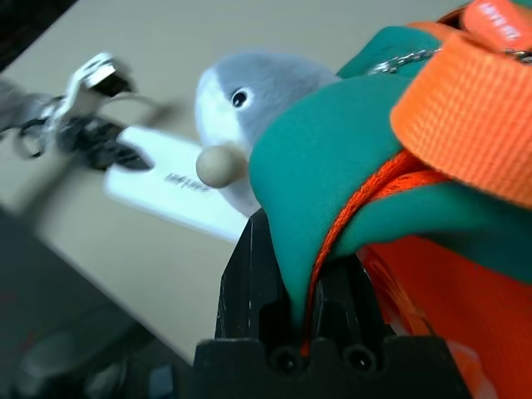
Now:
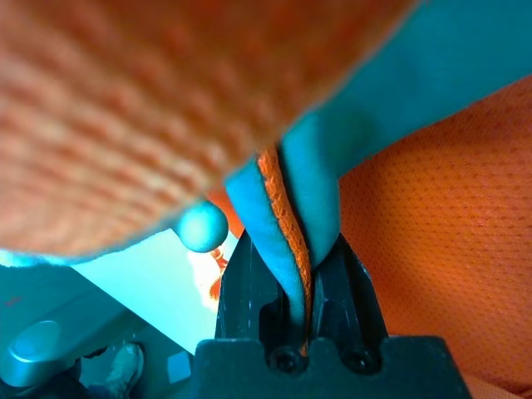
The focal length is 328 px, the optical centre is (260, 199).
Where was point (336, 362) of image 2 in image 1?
on the gripper
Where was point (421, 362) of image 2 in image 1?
on the gripper
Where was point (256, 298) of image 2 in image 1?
on the gripper
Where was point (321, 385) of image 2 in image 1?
on the gripper
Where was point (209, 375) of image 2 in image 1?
on the gripper
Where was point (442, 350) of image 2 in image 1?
on the gripper
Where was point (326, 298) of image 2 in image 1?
on the gripper
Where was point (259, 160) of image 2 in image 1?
hidden
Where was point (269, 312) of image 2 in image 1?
on the gripper
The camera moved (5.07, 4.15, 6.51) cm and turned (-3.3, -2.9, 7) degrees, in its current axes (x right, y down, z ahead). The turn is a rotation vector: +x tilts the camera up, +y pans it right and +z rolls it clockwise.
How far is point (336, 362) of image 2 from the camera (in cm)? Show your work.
Match in image 1: it moves with the camera, so can't triangulate
Depth by eye: about 6.0 cm
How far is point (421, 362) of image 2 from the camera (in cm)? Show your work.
Match in image 1: it moves with the camera, so can't triangulate
Depth by eye: about 6.0 cm
